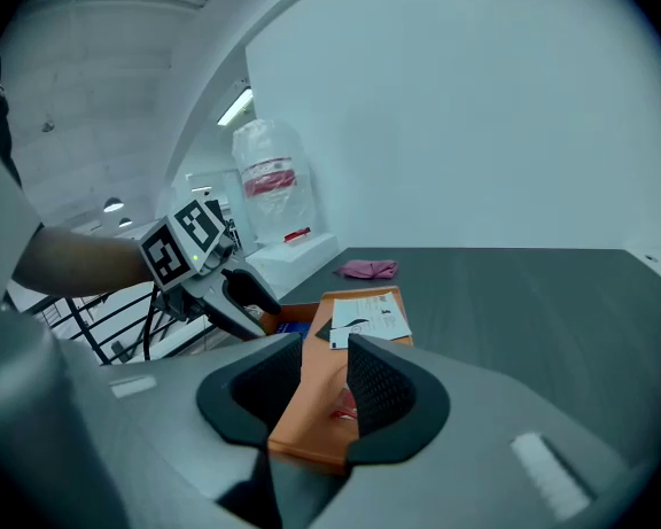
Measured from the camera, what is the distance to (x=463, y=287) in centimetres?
33.4

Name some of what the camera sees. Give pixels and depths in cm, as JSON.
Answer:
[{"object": "red packet", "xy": [340, 403], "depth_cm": 13.5}]

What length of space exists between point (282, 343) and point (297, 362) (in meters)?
0.020

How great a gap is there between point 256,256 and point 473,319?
637mm

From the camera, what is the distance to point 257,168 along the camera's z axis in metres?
0.458

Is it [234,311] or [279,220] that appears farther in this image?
[279,220]

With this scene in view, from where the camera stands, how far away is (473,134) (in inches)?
13.31

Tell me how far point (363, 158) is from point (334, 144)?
133 millimetres

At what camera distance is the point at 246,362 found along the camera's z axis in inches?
2.75

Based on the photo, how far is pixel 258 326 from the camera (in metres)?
0.209

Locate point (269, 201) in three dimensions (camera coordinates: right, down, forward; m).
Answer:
(-0.189, -0.193, 0.500)

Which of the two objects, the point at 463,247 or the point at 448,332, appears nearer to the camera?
the point at 448,332

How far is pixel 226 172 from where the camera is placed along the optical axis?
3.444 meters

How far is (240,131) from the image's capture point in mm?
417

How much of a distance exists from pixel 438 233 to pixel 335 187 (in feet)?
1.394

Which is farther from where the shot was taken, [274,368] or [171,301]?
[171,301]

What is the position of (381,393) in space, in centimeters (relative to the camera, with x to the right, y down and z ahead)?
(2.5, 6.4, 7.4)

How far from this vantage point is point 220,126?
8.530ft
